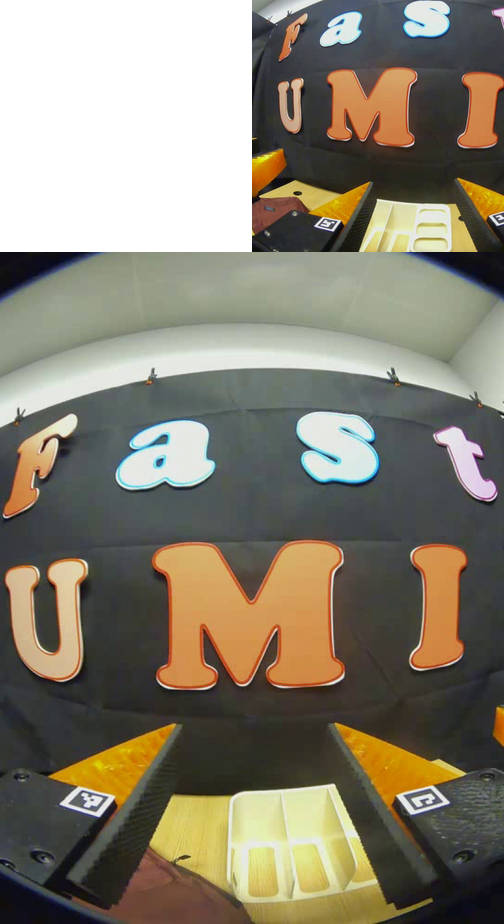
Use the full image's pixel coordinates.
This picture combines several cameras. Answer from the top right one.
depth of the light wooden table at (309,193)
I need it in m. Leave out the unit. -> 0.74
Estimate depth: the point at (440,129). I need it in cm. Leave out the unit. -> 47
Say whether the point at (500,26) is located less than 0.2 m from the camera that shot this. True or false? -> False.
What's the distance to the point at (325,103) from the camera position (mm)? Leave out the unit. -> 603
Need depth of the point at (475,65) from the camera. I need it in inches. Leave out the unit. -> 15
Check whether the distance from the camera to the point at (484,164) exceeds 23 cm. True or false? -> True.
